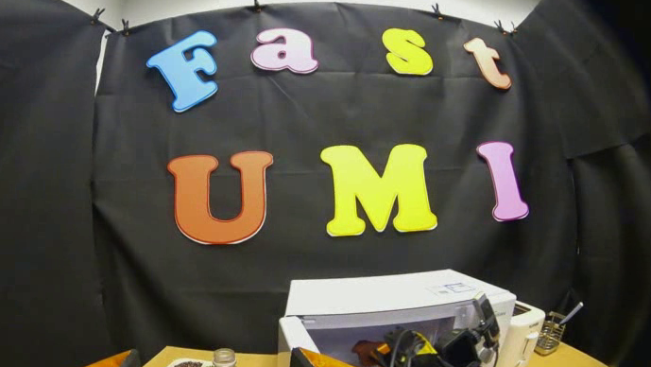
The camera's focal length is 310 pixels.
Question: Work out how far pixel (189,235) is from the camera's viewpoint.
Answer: Close to 74.4 cm.

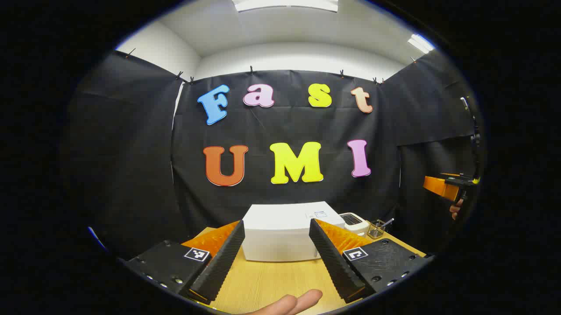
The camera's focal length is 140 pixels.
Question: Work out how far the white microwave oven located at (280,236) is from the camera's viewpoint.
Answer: Close to 41.1 cm.

